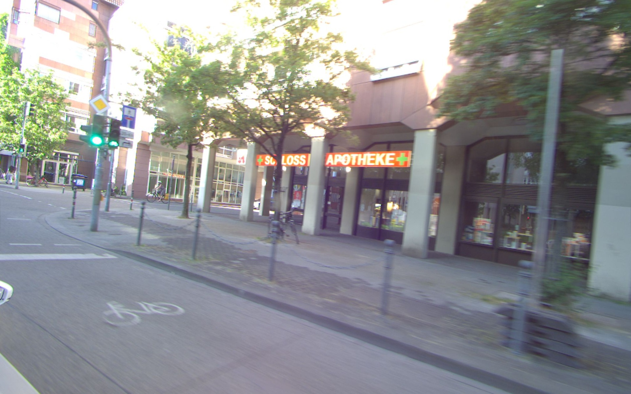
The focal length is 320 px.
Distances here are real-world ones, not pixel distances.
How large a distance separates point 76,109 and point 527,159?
43592 millimetres

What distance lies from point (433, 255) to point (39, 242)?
451 inches

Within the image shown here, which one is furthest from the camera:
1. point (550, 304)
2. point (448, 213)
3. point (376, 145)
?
point (376, 145)

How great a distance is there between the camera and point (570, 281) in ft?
17.9

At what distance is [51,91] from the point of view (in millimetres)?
31412

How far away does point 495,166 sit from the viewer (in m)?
18.8

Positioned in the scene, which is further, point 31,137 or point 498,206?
point 31,137

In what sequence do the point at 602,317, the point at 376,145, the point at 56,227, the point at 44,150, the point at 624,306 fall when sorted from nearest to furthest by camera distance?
1. the point at 602,317
2. the point at 624,306
3. the point at 56,227
4. the point at 376,145
5. the point at 44,150

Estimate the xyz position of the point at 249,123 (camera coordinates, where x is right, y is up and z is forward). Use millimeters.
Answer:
(-2216, 2617, 10663)

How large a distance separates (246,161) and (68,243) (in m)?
11.0

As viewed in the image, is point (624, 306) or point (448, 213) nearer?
point (624, 306)

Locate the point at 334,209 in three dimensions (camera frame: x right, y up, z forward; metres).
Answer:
(0.93, -0.18, 17.25)

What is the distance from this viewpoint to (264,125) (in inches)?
430

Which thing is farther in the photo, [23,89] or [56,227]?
[23,89]

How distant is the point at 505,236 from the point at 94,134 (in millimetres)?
44189

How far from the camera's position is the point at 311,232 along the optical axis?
14133 millimetres

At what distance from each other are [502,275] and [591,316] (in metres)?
3.25

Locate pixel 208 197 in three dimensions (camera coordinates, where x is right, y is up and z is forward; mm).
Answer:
(-7007, 496, 20900)

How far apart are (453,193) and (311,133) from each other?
21.2ft

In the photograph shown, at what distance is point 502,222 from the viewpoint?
11579 mm

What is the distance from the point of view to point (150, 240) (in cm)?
875

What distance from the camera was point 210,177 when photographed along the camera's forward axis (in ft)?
68.6

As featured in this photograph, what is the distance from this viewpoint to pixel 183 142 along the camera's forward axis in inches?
501
